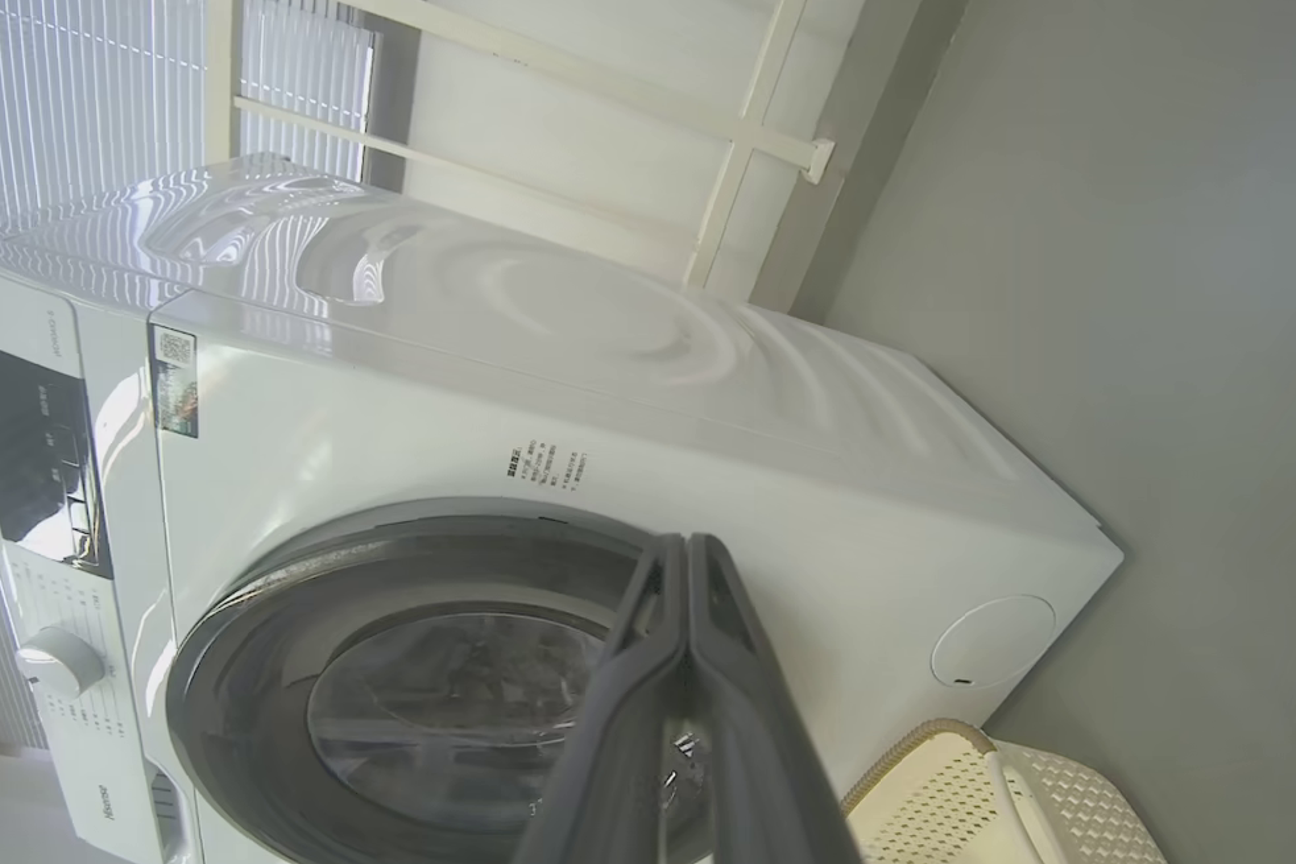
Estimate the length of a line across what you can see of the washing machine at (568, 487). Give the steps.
Physical size: about 85.2 cm
Endpoints: (10, 623), (955, 393)
Size in pixels = sqrt((955 - 10)^2 + (623 - 393)^2) = 973 px
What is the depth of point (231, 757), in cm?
47.9
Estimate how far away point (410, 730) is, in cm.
56.4
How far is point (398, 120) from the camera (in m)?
1.058
